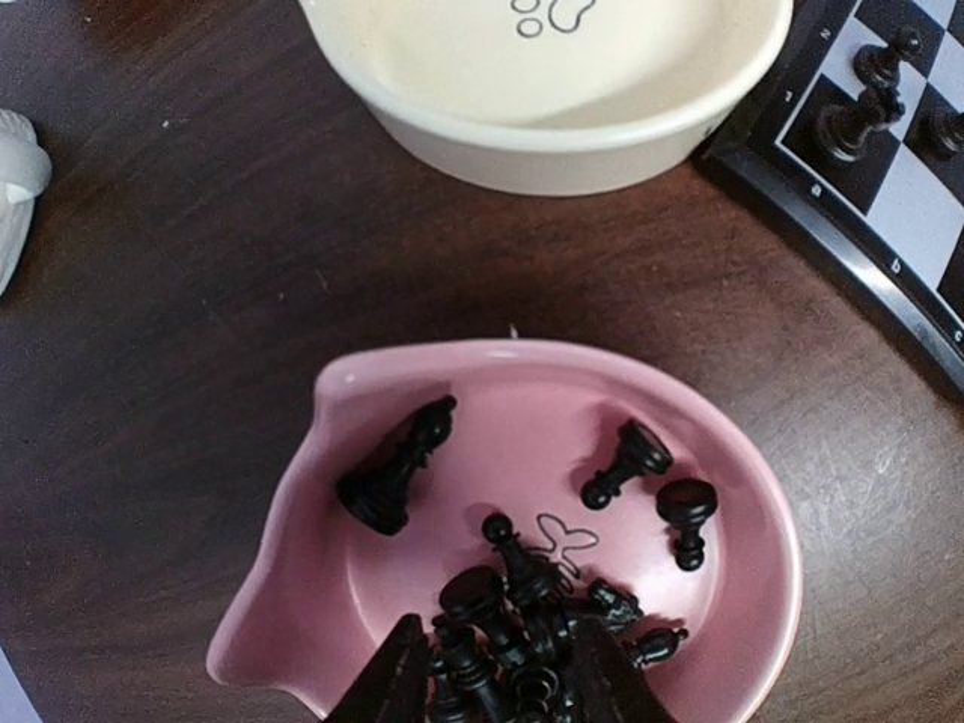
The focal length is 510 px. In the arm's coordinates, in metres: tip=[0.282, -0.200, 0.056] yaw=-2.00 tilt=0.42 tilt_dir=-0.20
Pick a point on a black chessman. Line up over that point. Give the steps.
Black chessman: at (687, 503)
Going straight down, the gripper lands at: (512, 586)
Gap right in the image ≈ 0.041 m
Gap up in the image ≈ 0.022 m
Image right, in the arm's axes = (cos(yaw), sin(yaw)) = (cos(-2.00), sin(-2.00)) = (-0.416, -0.909)
Image up, in the arm's axes = (-sin(yaw), cos(yaw)) = (0.909, -0.416)
Move = gap right * image right + gap up * image up = 0.041 * (-0.416, -0.909) + 0.022 * (0.909, -0.416) = (0.003, -0.046) m
Goal = tip + move = (0.282, -0.200) + (0.003, -0.046) = (0.285, -0.246) m
Length of the move = sqrt(0.003^2 + (-0.046)^2) = 0.046 m
Lined up before moving (within 0.02 m)? 0.046 >= 0.02, so no
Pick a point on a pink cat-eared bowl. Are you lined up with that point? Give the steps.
Pink cat-eared bowl: at (544, 405)
Going straight down, the gripper lands at: (512, 586)
Gap right in the image ≈ 0.007 m
Gap up in the image ≈ 0.045 m
Image right, in the arm's axes = (cos(yaw), sin(yaw)) = (cos(-2.00), sin(-2.00)) = (-0.416, -0.909)
Image up, in the arm's axes = (-sin(yaw), cos(yaw)) = (0.909, -0.416)
Move = gap right * image right + gap up * image up = 0.007 * (-0.416, -0.909) + 0.045 * (0.909, -0.416) = (0.038, -0.025) m
Goal = tip + move = (0.282, -0.200) + (0.038, -0.025) = (0.320, -0.225) m
Length of the move = sqrt(0.038^2 + (-0.025)^2) = 0.045 m
Lined up (within 0.02 m)? 0.045 >= 0.02, so no
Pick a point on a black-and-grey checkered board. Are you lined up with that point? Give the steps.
Black-and-grey checkered board: at (906, 192)
Going straight down, the gripper lands at: (512, 586)
Gap right in the image ≈ 0.113 m
Gap up in the image ≈ 0.106 m
Image right, in the arm's axes = (cos(yaw), sin(yaw)) = (cos(-2.00), sin(-2.00)) = (-0.416, -0.909)
Image up, in the arm's axes = (-sin(yaw), cos(yaw)) = (0.909, -0.416)
Move = gap right * image right + gap up * image up = 0.113 * (-0.416, -0.909) + 0.106 * (0.909, -0.416) = (0.049, -0.147) m
Goal = tip + move = (0.282, -0.200) + (0.049, -0.147) = (0.331, -0.347) m
Length of the move = sqrt(0.049^2 + (-0.147)^2) = 0.155 m
Lined up (within 0.02 m)? 0.155 >= 0.02, so no
